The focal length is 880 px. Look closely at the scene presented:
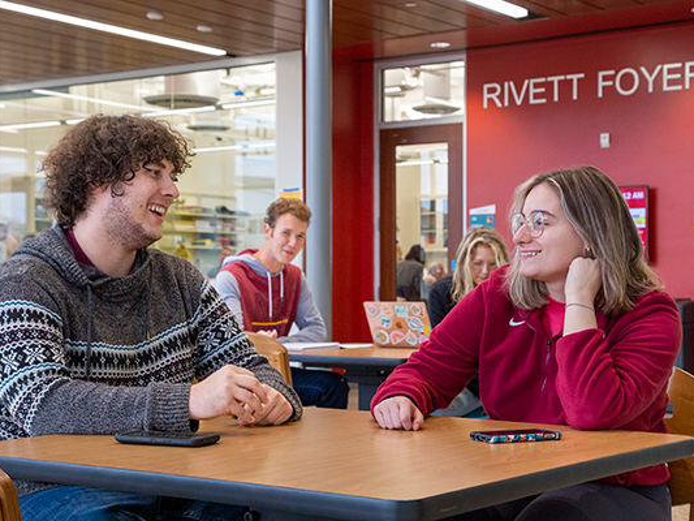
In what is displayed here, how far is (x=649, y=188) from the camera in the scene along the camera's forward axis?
297 inches

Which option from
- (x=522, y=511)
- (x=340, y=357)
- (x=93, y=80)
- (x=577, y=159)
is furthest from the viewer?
(x=93, y=80)

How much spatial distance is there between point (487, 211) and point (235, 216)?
245 cm

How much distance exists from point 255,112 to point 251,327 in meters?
4.31

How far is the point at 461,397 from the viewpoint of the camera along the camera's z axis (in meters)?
3.70

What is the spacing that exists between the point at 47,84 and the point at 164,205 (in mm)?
8158

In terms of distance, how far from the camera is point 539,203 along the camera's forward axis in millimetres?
2152

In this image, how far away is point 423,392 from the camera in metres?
2.11

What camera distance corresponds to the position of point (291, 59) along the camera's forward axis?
8.21 metres

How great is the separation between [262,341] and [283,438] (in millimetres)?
1418

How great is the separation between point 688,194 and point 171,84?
498 cm

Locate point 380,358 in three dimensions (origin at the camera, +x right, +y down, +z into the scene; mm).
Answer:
(142, 414, 3723)

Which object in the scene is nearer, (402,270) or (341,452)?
(341,452)

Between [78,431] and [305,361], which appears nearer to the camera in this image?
[78,431]

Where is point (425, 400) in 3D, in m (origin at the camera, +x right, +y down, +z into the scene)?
(0.18, 0.33, 2.08)

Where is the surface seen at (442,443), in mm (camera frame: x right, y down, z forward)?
(176, 338, 1635)

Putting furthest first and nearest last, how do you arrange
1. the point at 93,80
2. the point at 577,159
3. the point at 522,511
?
the point at 93,80, the point at 577,159, the point at 522,511

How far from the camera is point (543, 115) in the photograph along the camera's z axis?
26.2 ft

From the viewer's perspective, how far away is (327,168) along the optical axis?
242 inches

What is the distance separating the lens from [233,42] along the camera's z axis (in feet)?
25.6

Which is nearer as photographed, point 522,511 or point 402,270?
point 522,511

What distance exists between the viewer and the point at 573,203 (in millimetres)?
2118

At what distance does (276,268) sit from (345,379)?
72 cm
